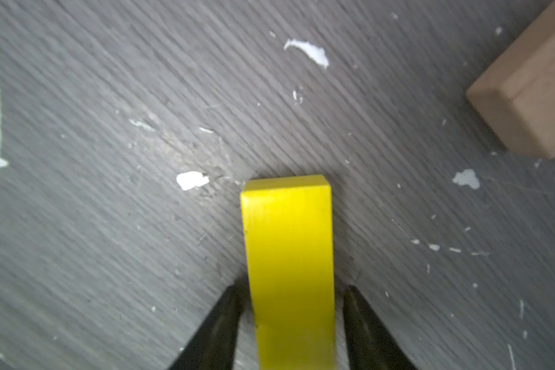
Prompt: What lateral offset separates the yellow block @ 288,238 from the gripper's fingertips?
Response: 3 millimeters left

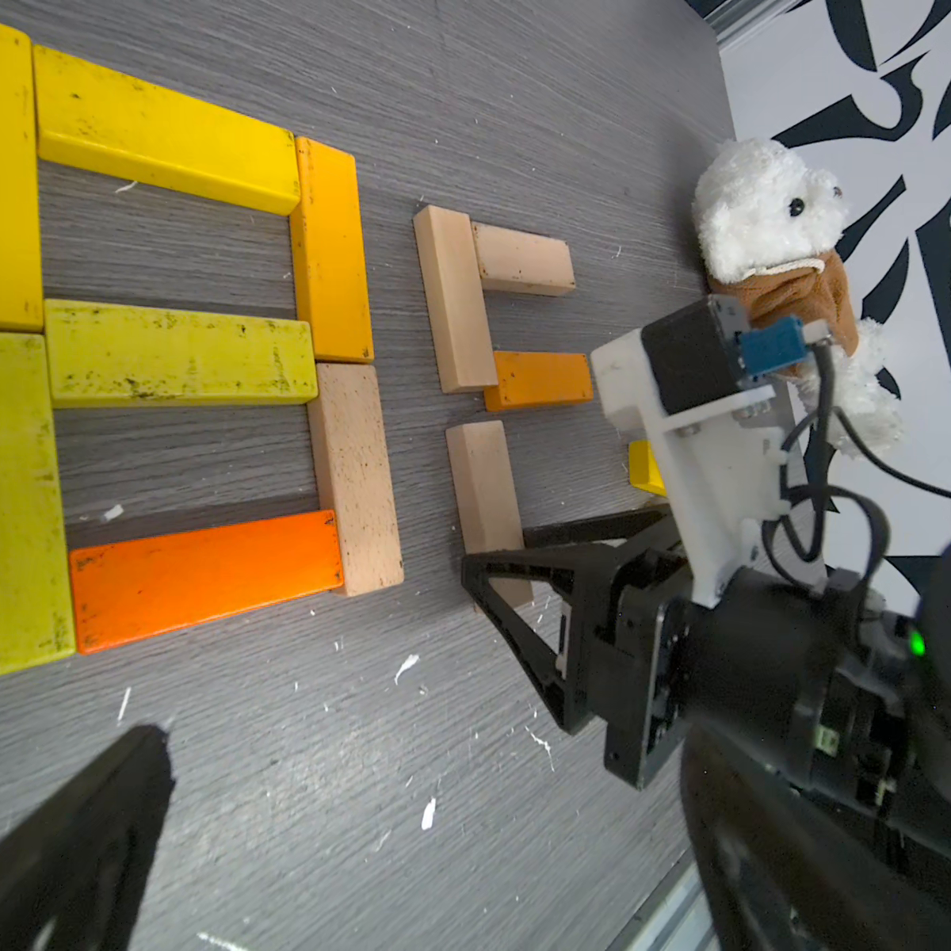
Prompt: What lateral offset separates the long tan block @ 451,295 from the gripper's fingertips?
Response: 21 millimeters right

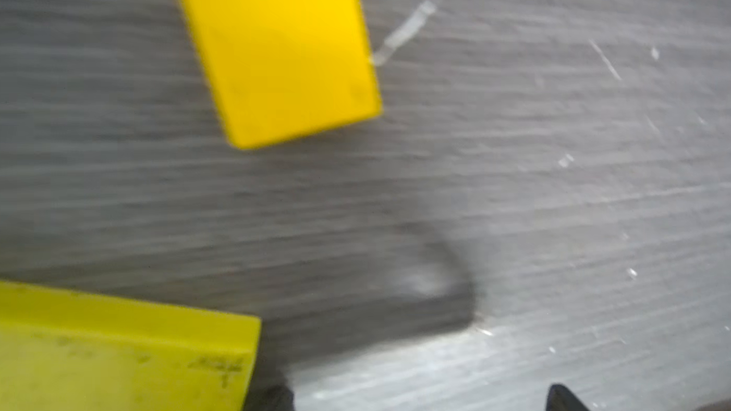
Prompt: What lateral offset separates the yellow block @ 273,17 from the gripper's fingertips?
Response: 24 millimeters left

